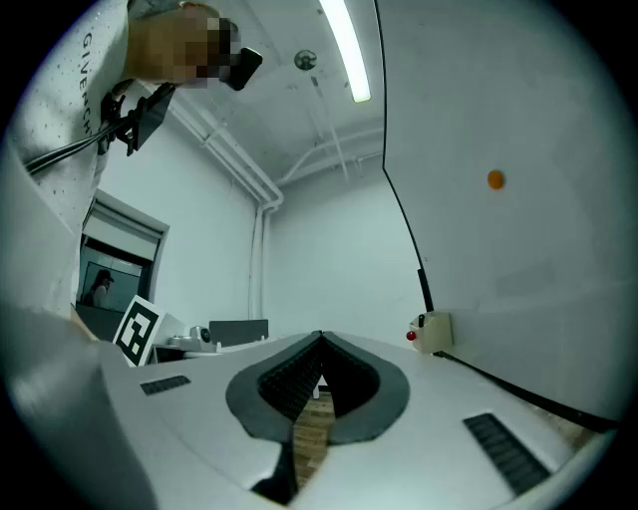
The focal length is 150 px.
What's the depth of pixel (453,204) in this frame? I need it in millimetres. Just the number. 300
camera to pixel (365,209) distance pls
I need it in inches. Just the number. 84.6
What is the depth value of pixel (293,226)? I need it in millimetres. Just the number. 2490
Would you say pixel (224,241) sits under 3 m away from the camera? yes
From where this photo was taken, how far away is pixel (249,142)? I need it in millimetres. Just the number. 2032
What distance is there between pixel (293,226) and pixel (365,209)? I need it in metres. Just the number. 1.187
